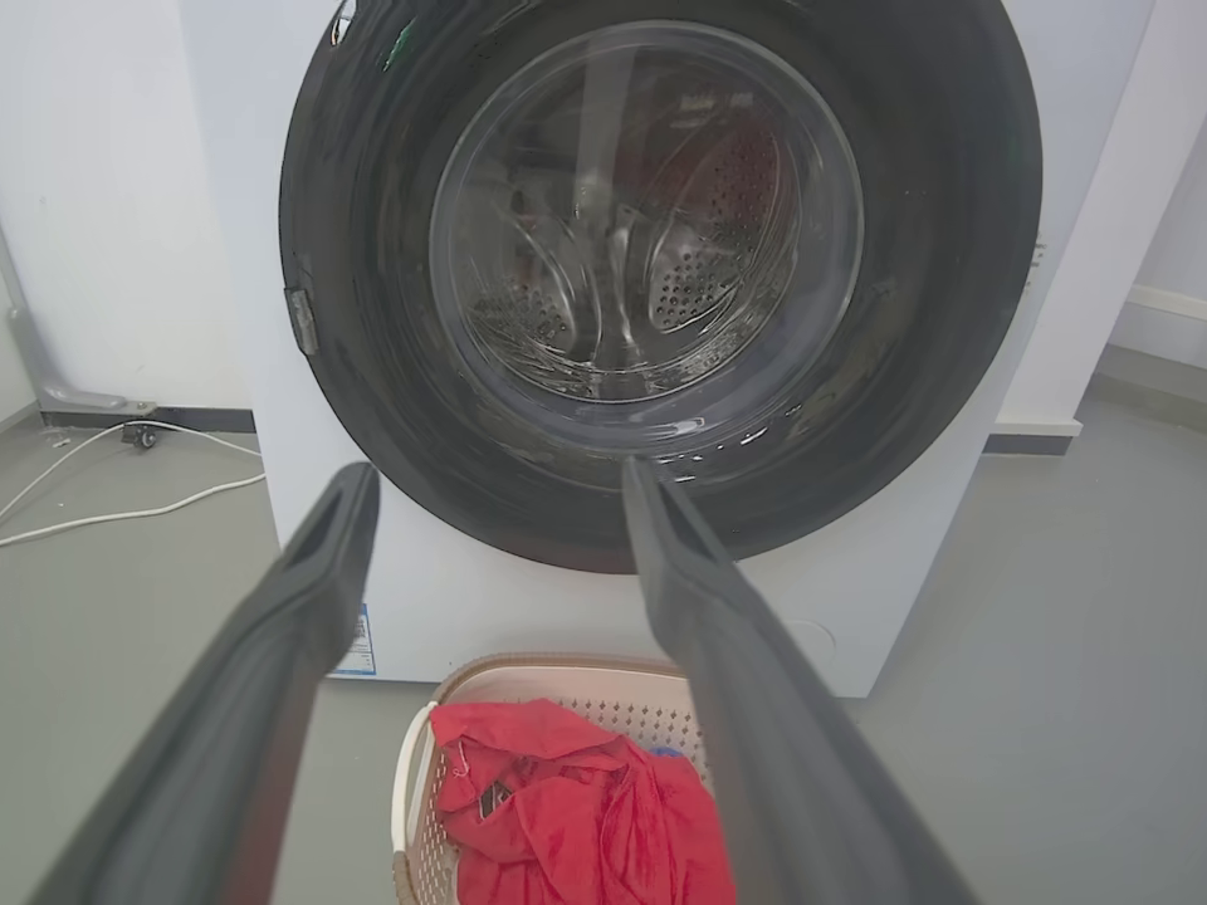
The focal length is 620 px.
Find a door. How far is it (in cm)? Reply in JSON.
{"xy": [962, 253], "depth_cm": 38.9}
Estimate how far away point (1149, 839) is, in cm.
54.4
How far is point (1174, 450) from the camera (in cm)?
118.1
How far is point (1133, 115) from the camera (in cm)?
87.0
